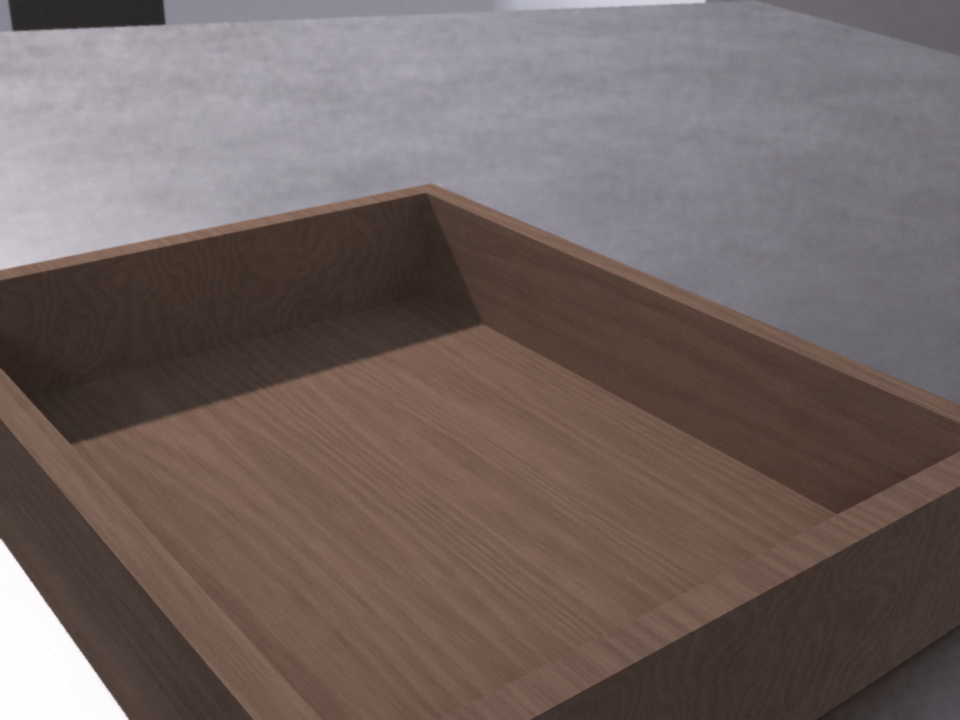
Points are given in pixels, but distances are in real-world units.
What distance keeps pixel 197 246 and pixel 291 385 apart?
0.144ft

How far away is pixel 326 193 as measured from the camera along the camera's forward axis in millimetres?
459

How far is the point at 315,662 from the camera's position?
205mm

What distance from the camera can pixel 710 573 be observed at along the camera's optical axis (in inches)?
9.12

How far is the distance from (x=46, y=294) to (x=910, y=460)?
200mm

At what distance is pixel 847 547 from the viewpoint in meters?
0.185

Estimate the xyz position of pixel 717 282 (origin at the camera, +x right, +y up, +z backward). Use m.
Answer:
(0.077, 0.025, -0.382)

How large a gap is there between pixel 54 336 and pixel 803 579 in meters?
0.193

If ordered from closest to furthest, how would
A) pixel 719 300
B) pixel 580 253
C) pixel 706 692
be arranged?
pixel 706 692, pixel 580 253, pixel 719 300

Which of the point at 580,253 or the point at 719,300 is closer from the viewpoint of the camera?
the point at 580,253

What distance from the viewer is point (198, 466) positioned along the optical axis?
0.264 metres

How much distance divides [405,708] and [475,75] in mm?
513

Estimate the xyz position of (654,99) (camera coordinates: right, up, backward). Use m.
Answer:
(0.091, 0.136, -0.616)

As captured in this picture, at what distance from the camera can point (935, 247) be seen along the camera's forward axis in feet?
1.368

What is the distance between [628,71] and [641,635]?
0.558m

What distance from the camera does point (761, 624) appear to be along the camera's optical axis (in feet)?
0.578

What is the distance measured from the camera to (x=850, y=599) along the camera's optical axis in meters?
0.192

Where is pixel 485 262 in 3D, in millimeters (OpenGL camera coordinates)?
(2, 27, -331)

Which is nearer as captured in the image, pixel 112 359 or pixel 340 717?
pixel 340 717

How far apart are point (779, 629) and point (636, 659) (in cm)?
3.2

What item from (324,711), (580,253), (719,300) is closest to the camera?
(324,711)

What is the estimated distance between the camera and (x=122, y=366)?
0.999 feet
